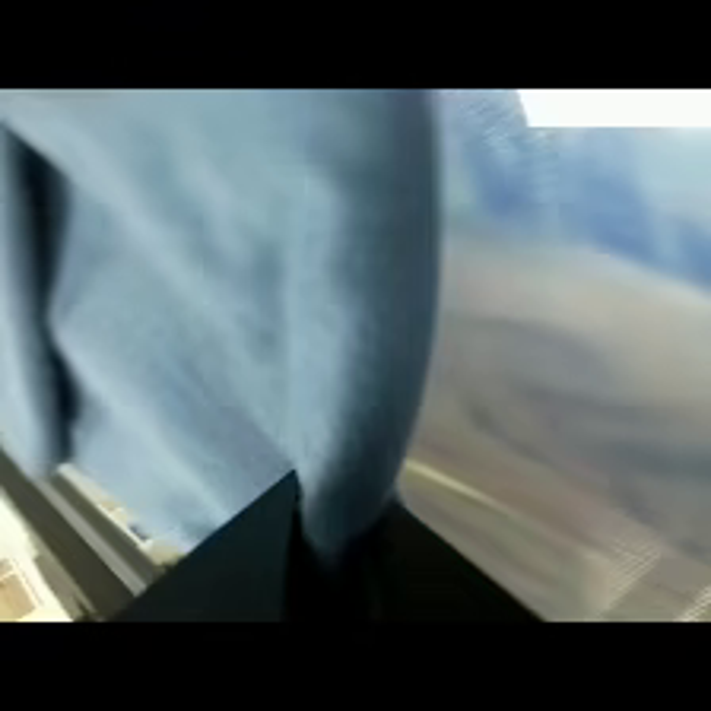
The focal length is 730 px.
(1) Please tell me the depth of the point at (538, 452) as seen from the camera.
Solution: around 14.8 cm
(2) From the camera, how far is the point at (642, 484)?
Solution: around 13.1 cm
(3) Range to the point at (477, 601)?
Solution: around 10.4 cm
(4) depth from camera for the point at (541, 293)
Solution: around 12.7 cm
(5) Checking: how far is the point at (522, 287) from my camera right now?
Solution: around 13.0 cm
